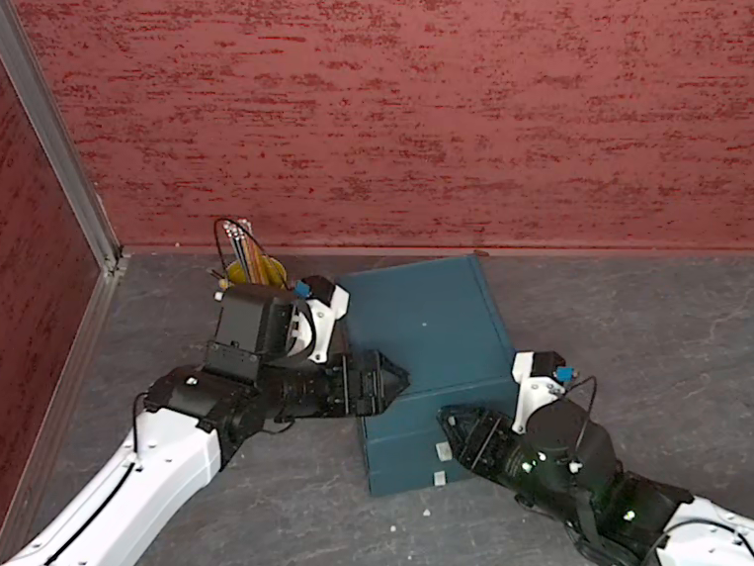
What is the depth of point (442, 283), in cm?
89.8
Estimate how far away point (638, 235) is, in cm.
125.6
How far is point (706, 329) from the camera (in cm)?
114.1
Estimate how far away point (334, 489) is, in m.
0.955
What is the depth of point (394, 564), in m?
0.892
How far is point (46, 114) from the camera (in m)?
1.031
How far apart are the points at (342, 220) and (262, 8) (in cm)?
38.2
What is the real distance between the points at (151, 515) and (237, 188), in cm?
75.8
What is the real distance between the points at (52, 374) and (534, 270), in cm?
79.2
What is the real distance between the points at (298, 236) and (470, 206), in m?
0.305
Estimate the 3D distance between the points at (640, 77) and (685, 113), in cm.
10.0
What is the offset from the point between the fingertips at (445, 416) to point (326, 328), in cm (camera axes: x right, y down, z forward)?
-12.5, -10.0, -6.9
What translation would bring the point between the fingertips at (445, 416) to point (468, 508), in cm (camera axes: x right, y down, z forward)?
3.6, 13.8, 13.1
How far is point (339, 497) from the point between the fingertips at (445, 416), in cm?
23.4
